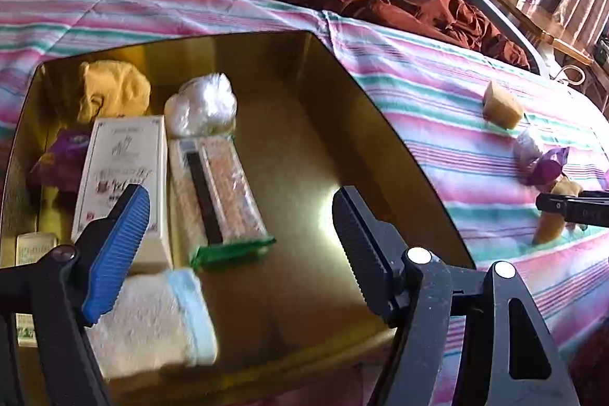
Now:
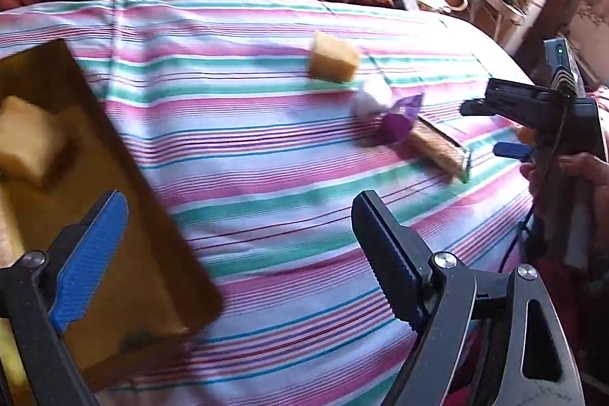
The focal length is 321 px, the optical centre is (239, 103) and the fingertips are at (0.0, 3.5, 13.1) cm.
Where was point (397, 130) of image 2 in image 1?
[547, 175]
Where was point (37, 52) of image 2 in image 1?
[275, 38]
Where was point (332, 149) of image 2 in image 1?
[504, 180]
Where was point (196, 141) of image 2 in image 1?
[416, 150]
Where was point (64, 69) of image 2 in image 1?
[302, 60]
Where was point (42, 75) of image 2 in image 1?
[278, 60]
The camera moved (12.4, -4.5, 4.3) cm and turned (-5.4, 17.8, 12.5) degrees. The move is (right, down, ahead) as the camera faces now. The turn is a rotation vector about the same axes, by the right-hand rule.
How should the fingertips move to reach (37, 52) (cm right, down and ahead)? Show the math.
Match in image 1: (275, 38)
Lens distortion: too large to triangulate
Estimated depth ≈ 26.4 cm
Right of the camera ≈ -19.5 cm
Down from the camera ≈ -4.9 cm
From the fingertips = (right, down, depth) − fingertips = (-19.5, -4.9, 26.4) − (0.0, 3.5, 13.1) = (-19.5, -8.4, 13.3) cm
Would the fingertips close on that exact spot? no
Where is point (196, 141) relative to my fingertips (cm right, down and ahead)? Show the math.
Match in image 1: (416, 150)
Lens distortion: too large to triangulate
Estimated depth ≈ 28.4 cm
Right of the camera = (x − centre x) × depth / focal length = (196 − 239) × 28.4 / 321 = -3.8 cm
Down from the camera = (y − centre y) × depth / focal length = (141 − 103) × 28.4 / 321 = 3.4 cm
From the fingertips = (right, down, depth) − fingertips = (-3.8, 3.4, 28.4) − (0.0, 3.5, 13.1) = (-3.8, -0.1, 15.3) cm
Would the fingertips close on that exact spot? no
